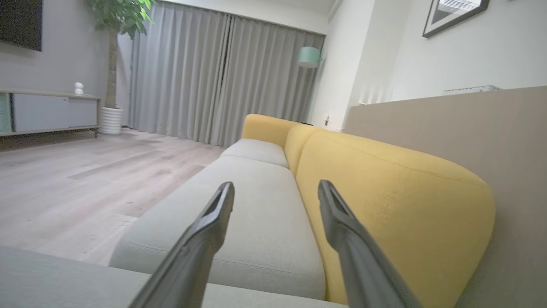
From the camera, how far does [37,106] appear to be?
5.675ft

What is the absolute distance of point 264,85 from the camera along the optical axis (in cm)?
338.4

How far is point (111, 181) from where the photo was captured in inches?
59.53

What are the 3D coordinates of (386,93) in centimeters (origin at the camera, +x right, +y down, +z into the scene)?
(83.7, -58.3, 155.8)

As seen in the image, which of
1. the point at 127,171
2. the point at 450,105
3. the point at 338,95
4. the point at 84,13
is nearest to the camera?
the point at 450,105

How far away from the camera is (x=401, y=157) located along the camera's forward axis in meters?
0.507

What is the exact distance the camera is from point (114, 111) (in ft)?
8.866

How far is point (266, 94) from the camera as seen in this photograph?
3.416 meters

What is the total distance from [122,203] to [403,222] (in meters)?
1.454

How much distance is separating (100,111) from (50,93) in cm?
60.6

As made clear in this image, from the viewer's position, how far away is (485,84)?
0.833 meters

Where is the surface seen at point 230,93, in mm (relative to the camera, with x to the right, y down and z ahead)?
(-701, -1265, 3403)

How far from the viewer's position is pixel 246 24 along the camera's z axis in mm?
3170

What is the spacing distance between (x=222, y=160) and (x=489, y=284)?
4.034 ft

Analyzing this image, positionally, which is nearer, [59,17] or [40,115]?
[40,115]

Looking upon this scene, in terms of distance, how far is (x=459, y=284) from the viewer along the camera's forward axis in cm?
48.2

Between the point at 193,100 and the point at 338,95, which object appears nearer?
the point at 338,95

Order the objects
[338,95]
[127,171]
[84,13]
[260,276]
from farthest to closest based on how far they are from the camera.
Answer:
[84,13] > [338,95] > [127,171] > [260,276]

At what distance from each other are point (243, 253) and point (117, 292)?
0.891 ft

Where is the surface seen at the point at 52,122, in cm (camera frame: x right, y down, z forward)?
(-209.0, -45.6, 190.0)

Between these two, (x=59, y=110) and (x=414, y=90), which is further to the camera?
(x=59, y=110)

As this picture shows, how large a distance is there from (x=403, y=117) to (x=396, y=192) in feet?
2.166

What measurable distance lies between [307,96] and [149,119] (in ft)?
8.620
